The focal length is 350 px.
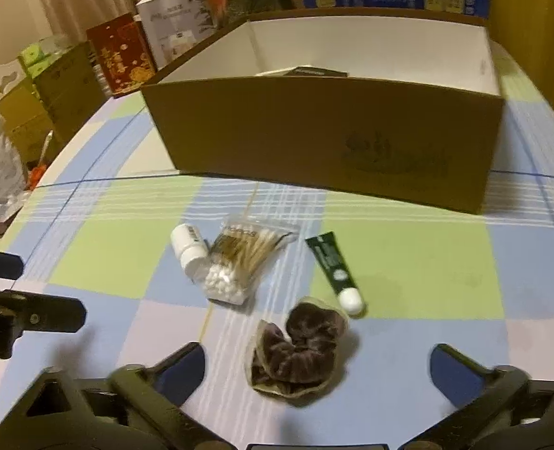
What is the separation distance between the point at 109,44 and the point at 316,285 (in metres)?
0.60

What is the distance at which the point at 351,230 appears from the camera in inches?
11.79

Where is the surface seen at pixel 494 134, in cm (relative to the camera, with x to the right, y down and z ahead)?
(15.6, -7.1, 22.1)

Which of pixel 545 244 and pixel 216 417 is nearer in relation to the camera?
pixel 216 417

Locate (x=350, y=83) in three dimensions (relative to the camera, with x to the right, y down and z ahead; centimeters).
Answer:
(5.2, -10.5, 24.5)

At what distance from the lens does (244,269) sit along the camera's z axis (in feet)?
0.88

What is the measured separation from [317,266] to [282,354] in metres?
0.10

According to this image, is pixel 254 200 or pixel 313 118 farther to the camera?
pixel 254 200

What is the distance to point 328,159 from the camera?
311 mm

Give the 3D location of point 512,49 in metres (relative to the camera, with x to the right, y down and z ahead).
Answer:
(0.478, -0.390, 0.570)

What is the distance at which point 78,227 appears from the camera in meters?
0.39

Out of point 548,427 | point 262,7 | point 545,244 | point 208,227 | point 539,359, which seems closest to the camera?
point 548,427

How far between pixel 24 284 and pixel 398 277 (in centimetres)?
40.5

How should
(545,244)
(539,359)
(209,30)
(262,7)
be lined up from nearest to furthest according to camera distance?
(539,359)
(545,244)
(262,7)
(209,30)

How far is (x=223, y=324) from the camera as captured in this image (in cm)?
25.9

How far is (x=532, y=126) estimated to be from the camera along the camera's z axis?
1.166 feet

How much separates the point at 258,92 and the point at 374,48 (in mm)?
248

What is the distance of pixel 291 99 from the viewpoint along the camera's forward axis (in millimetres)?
278

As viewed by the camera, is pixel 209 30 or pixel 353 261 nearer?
pixel 353 261

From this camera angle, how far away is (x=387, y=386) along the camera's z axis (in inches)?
7.86

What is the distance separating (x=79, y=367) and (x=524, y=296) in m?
0.36

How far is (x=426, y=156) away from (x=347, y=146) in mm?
66

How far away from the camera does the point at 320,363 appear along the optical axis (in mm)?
197
